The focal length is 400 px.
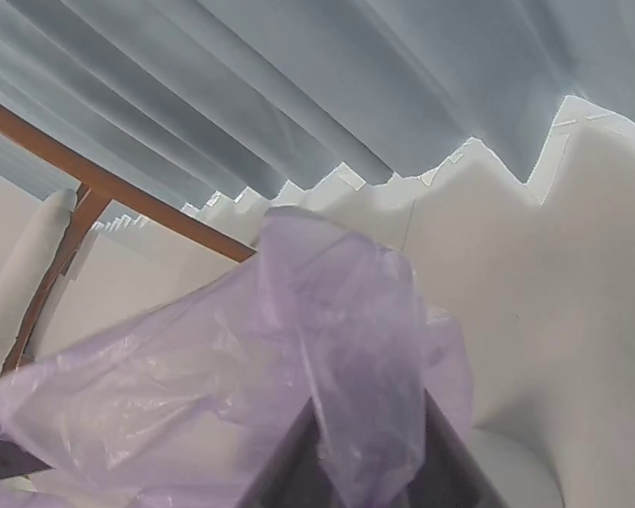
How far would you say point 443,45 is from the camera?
308 millimetres

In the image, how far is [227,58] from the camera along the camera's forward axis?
16.92 inches

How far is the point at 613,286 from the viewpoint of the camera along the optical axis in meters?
0.347

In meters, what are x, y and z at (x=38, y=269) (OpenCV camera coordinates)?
(-0.324, 0.031, 0.424)

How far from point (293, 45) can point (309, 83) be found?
0.055 metres

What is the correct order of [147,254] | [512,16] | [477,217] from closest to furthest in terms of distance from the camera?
[512,16] < [477,217] < [147,254]

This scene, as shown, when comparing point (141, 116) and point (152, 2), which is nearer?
point (152, 2)

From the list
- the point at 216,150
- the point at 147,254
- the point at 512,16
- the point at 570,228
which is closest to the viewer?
the point at 512,16

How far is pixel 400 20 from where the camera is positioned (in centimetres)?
28.9

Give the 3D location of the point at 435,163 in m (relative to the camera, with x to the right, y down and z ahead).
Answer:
(0.182, -0.137, 0.583)

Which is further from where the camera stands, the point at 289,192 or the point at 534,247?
the point at 289,192

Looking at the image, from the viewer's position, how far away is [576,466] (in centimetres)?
32.1

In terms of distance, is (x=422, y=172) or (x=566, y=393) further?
(x=422, y=172)

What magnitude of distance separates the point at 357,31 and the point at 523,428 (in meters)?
0.472

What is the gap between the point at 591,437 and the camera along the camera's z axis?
0.320 m

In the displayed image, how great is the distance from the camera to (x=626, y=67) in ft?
0.975

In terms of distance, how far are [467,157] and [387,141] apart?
4.94 inches

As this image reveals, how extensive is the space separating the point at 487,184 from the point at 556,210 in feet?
0.374

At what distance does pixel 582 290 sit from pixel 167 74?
62.4 cm

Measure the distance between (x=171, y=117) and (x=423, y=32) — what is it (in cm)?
54.0

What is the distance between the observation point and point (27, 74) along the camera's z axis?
0.759m

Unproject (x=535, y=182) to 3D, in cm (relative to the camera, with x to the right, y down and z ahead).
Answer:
(27.7, -8.3, 45.4)

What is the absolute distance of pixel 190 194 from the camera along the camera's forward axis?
110.7 centimetres
